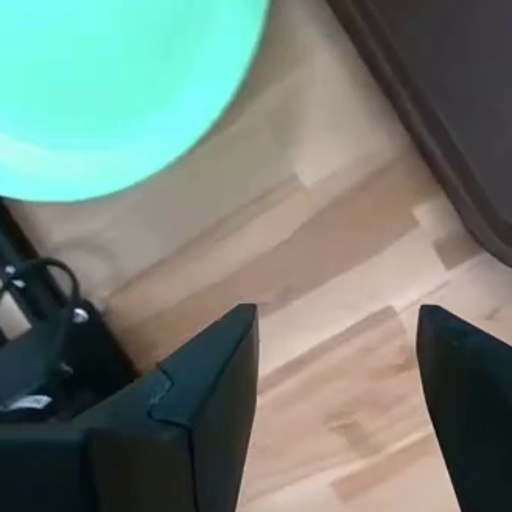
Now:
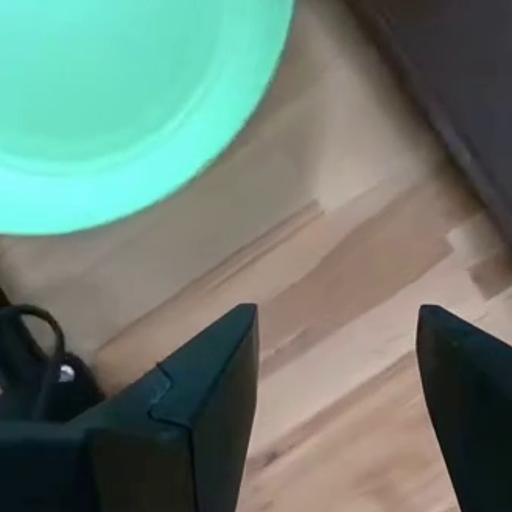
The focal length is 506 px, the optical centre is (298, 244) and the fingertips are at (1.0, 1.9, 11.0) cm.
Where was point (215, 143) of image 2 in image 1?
[205, 121]
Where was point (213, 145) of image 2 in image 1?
[204, 123]
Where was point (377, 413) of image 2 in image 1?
[346, 361]
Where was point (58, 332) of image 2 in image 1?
[74, 282]
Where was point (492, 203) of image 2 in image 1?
[455, 188]
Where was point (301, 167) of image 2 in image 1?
[282, 143]
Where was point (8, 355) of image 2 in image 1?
[35, 298]
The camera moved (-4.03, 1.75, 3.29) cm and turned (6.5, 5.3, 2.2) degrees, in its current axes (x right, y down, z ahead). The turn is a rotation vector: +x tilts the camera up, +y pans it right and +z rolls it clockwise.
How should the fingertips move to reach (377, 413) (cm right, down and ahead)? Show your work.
Match in image 1: (346, 361)
Lens distortion: small
Without the rotation = (346, 361) rotated by (-6.5, -5.3, -2.2) degrees = (306, 422)
Disparity in x = 306 - 377 = -71 px
Pixels from centre = 306 - 298 = 8 px
Depth = (focal length * move right - pixels from centre * move ahead) / disparity = (506 * (-4.03) - 8 * 3.29) / (-71) = (-2039.18 - 26.32) / (-71) = -2065.5 / (-71) = 29.1 cm
Right of the camera = (x - centre x) * depth / focal length = (377 - 298) * 29.1 / 506 = 4.5 cm
Down from the camera = (y - centre y) * depth / focal length = (413 - 244) * 29.1 / 506 = 9.7 cm
From the fingertips = (right, down, depth) - fingertips = (4.5, 9.7, 29.1) - (1.0, 1.9, 11.0) = (3.5, 7.8, 18.1) cm
Would closing now pinch that exact spot? no
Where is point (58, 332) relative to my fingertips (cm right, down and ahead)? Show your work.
Match in image 1: (74, 282)
Lens distortion: small
Without the rotation = (74, 282) rotated by (-6.5, -5.3, -2.2) degrees = (14, 354)
Disparity in x = 14 - 58 = -44 px
Pixels from centre = 14 - 298 = -284 px
Depth = (focal length * move right - pixels from centre * move ahead) / disparity = (506 * (-4.03) - (-284) * 3.29) / (-44) = (-2039.18 - (-934.36)) / (-44) = -1104.82 / (-44) = 25.1 cm
Right of the camera = (x - centre x) * depth / focal length = (58 - 298) * 25.1 / 506 = -11.9 cm
Down from the camera = (y - centre y) * depth / focal length = (332 - 244) * 25.1 / 506 = 4.4 cm
From the fingertips = (right, down, depth) - fingertips = (-11.9, 4.4, 25.1) - (1.0, 1.9, 11.0) = (-12.9, 2.5, 14.1) cm
Would closing now pinch that exact spot? no
